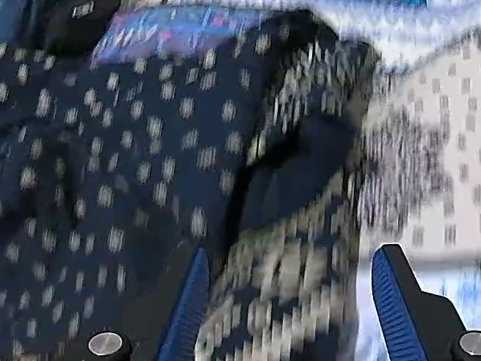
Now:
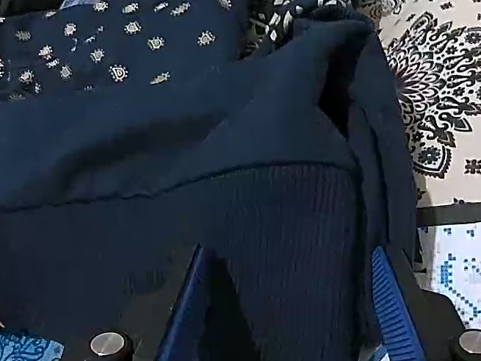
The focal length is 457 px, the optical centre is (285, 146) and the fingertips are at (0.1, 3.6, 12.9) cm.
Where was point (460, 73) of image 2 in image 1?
[419, 160]
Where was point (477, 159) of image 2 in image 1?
[421, 227]
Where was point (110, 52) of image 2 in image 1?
[147, 112]
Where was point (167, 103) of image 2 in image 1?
[193, 162]
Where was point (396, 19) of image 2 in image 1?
[380, 109]
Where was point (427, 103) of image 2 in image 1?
[392, 181]
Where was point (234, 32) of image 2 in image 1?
[250, 111]
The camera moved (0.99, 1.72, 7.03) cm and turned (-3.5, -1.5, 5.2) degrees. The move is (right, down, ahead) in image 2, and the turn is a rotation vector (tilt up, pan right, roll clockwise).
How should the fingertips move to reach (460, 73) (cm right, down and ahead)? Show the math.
Match in image 1: (419, 160)
Lens distortion: too large to triangulate
Estimated depth ≈ 17.7 cm
Right of the camera ≈ 7.2 cm
Down from the camera ≈ -3.0 cm
Offset = (right, down, depth) − fingertips = (7.2, -3.0, 17.7) − (0.1, 3.6, 12.9) = (7.1, -6.6, 4.8) cm
Would closing now pinch that exact spot? no
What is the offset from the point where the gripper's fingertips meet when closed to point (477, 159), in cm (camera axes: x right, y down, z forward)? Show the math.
Match in image 1: (421, 227)
Lens distortion: too large to triangulate
Estimated depth ≈ 14.8 cm
Right of the camera ≈ 6.7 cm
Down from the camera ≈ 0.5 cm
Offset = (right, down, depth) − fingertips = (6.7, 0.5, 14.8) − (0.1, 3.6, 12.9) = (6.6, -3.1, 1.9) cm
Would closing now pinch that exact spot? no
